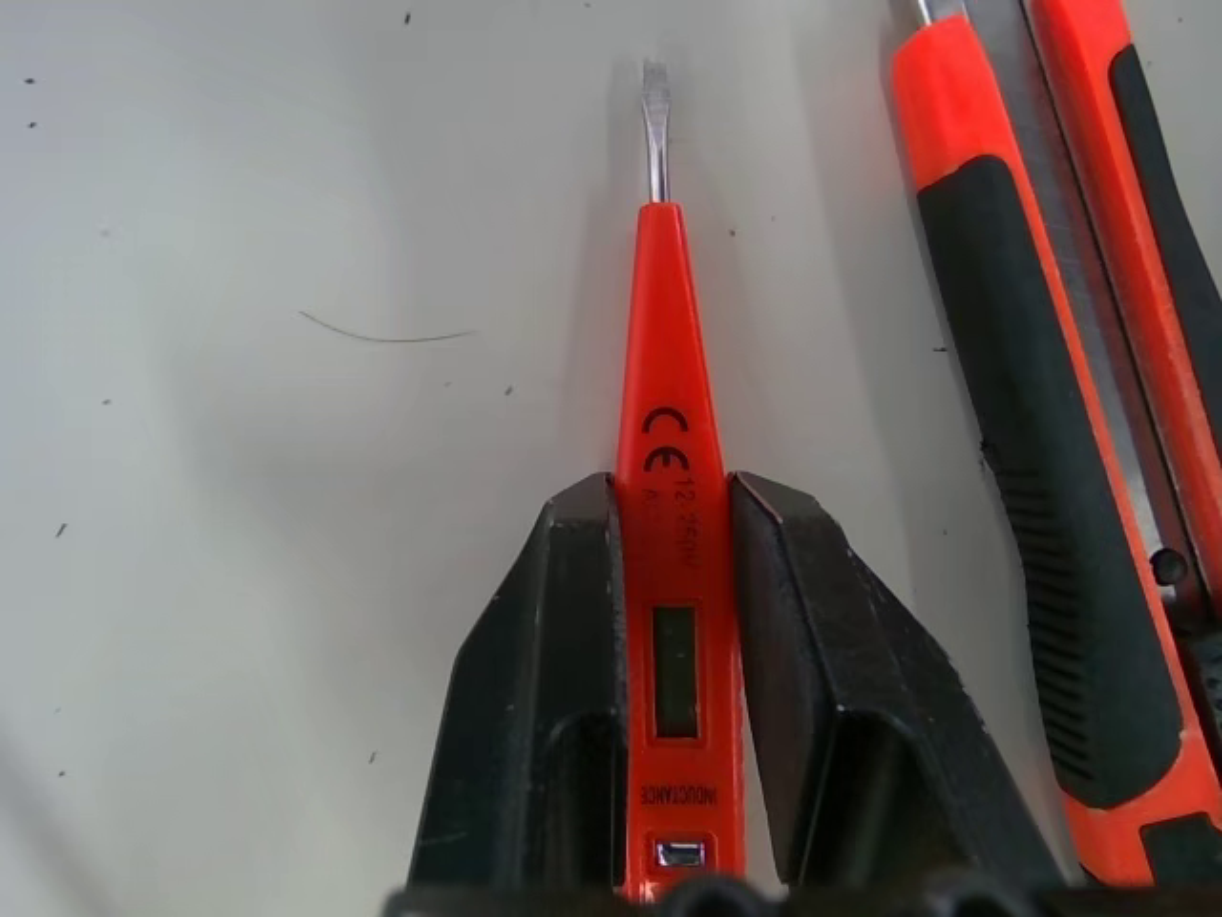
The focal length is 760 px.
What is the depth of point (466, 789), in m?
0.059
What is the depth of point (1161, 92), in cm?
9.2
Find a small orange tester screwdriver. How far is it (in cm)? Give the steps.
Location: (673, 495)
Opposite edges: (615, 482), (726, 479)
Apparent span = √((726 - 615)² + (482 - 479)²) = 111 px
Actual span ≈ 1.4 cm
Depth = focal length × actual span / apparent span = 760 × 1.4 / 111 = 9.6 cm
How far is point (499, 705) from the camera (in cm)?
6.4
